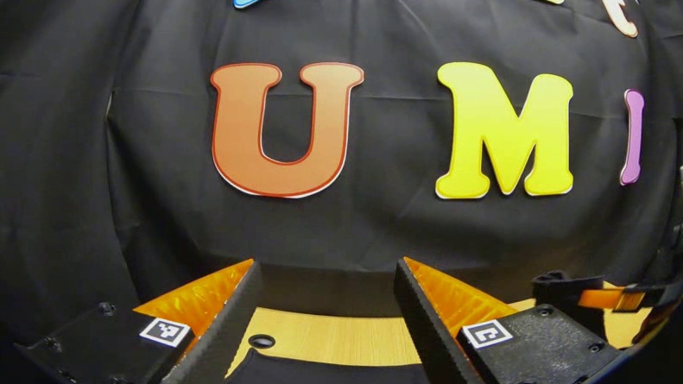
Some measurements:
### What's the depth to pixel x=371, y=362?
0.458 m.

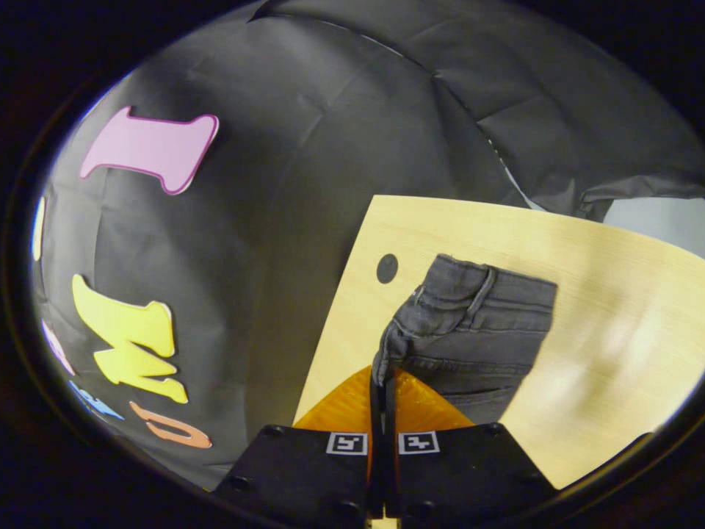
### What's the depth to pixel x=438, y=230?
0.323 m.

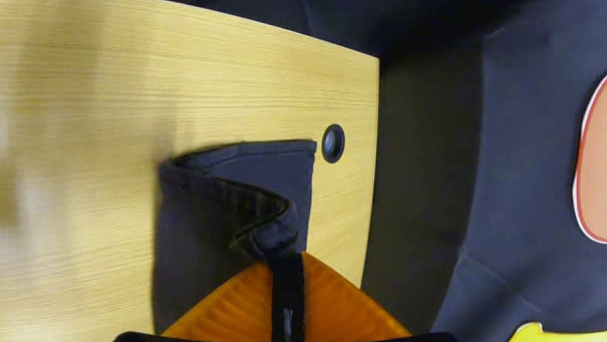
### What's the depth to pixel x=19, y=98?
0.142 m.

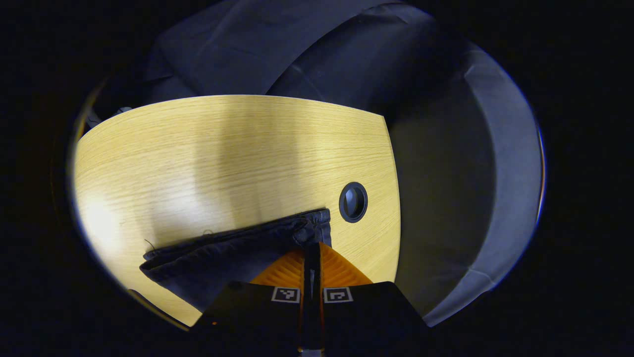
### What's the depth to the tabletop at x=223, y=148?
0.118 m.

